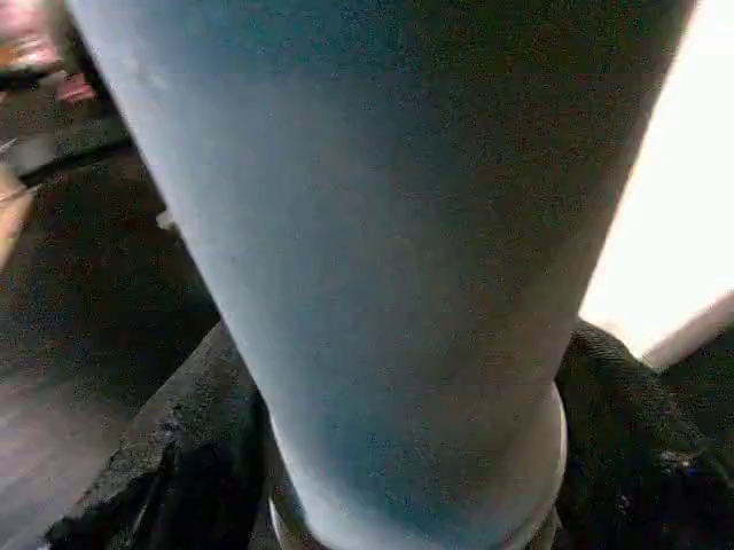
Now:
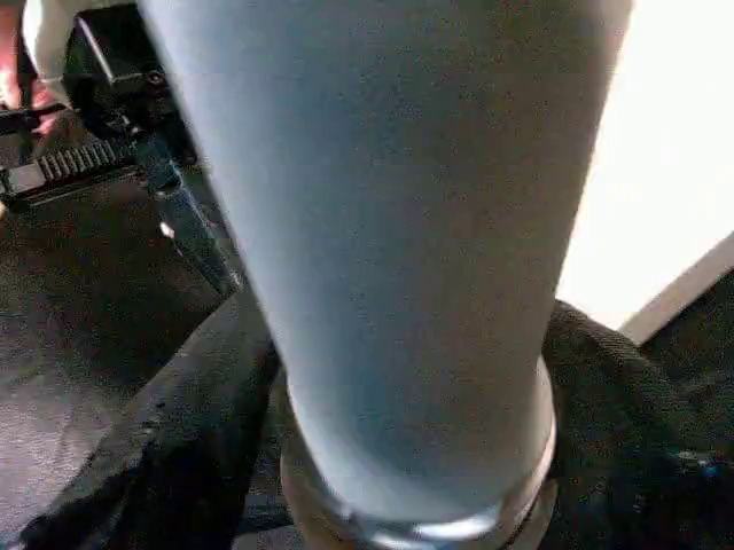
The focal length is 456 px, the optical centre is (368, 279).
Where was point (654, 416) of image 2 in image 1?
on the gripper
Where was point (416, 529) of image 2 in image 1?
out of view
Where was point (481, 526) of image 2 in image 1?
out of view
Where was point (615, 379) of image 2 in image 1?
on the gripper
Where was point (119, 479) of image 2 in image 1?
on the gripper
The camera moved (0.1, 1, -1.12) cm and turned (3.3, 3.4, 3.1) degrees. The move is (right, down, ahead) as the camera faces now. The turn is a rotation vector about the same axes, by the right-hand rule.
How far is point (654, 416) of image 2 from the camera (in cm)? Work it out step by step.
Same point in image 1: it moves with the camera, so can't triangulate
Depth ≈ 6.5 cm
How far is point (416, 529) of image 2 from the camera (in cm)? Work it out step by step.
Same point in image 1: out of view, so can't triangulate
Depth ≈ 7.7 cm
